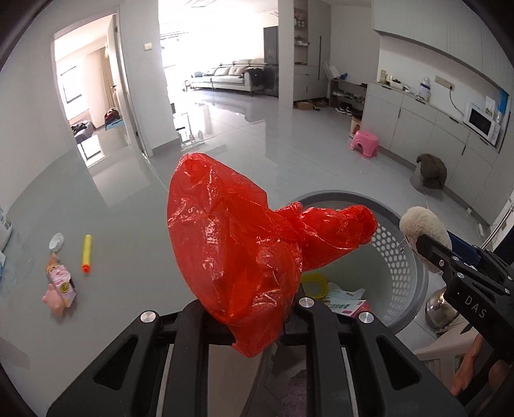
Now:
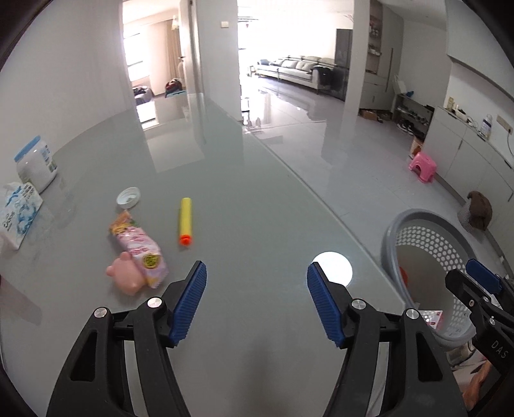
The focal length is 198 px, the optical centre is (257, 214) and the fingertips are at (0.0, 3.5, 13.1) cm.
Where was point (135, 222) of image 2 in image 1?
[60, 261]
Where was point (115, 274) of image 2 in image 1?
[47, 301]
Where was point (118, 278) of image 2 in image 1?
[49, 303]
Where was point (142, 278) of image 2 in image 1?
[62, 301]
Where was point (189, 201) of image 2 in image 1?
[90, 237]
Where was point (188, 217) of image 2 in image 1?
[88, 250]
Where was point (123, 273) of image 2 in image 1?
[52, 299]
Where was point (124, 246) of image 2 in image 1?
[52, 280]
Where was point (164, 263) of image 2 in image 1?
[72, 288]
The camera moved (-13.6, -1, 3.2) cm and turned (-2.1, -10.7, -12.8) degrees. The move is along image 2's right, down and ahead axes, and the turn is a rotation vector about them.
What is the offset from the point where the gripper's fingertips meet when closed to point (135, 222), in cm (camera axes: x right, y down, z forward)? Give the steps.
Match in image 1: (60, 261)
Lens distortion: too large to triangulate
Depth ≈ 22.2 cm
Right of the camera ≈ -15.9 cm
Down from the camera ≈ 1.0 cm
From the fingertips = (right, down, depth) - fingertips = (-15.9, 1.0, 22.2) - (0.0, 3.5, 13.1) = (-15.9, -2.5, 9.1) cm
Between the fingers? no
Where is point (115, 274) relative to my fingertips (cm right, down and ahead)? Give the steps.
Match in image 1: (47, 301)
Lens distortion: too large to triangulate
Depth ≈ 15.2 cm
Right of the camera ≈ -14.0 cm
Down from the camera ≈ 5.9 cm
From the fingertips = (right, down, depth) - fingertips = (-14.0, 5.9, 15.2) - (0.0, 3.5, 13.1) = (-14.0, 2.4, 2.1) cm
Between the fingers? no
